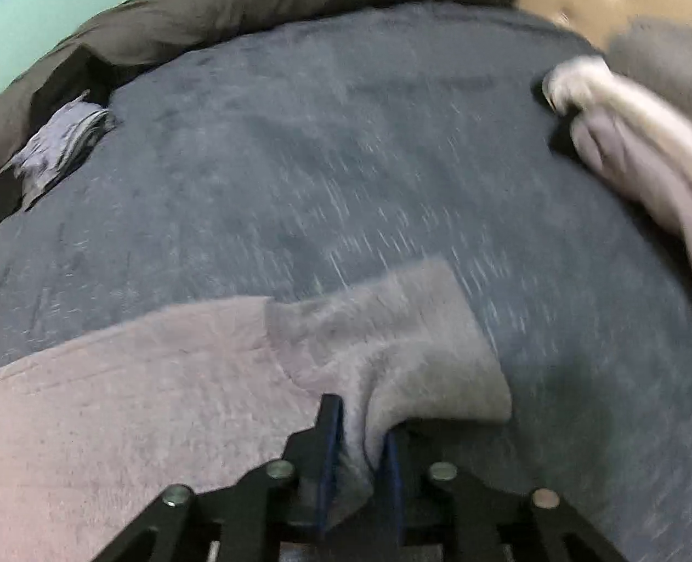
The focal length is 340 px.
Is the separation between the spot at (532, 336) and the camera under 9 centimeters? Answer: Nope
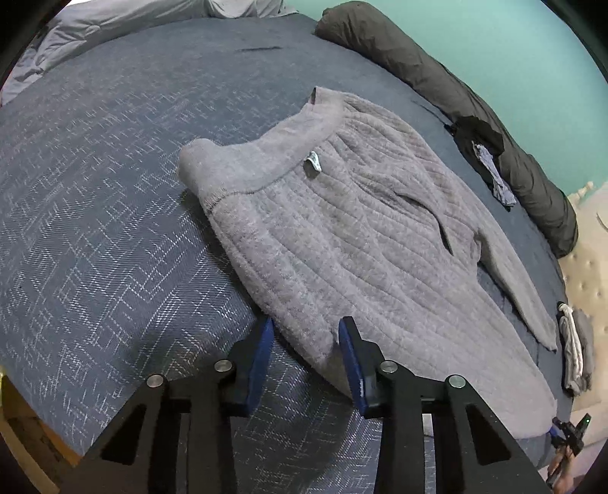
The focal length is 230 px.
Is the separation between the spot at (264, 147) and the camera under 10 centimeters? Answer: Nope
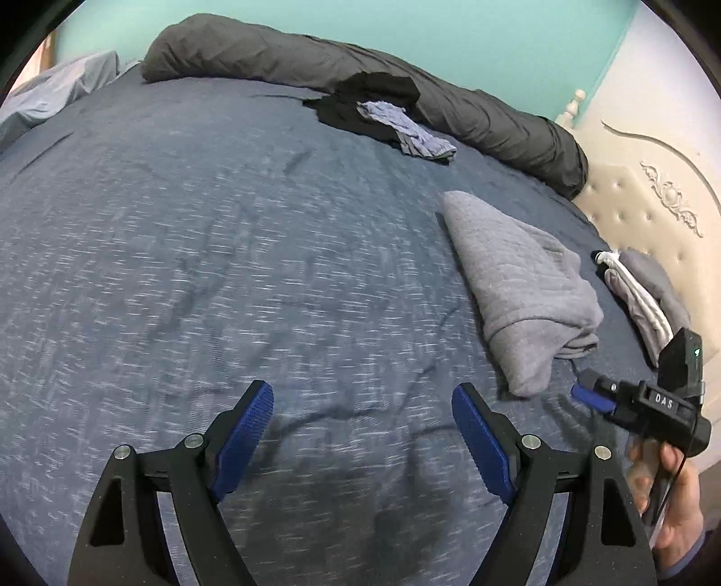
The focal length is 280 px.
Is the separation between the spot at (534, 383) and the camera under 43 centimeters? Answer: Yep
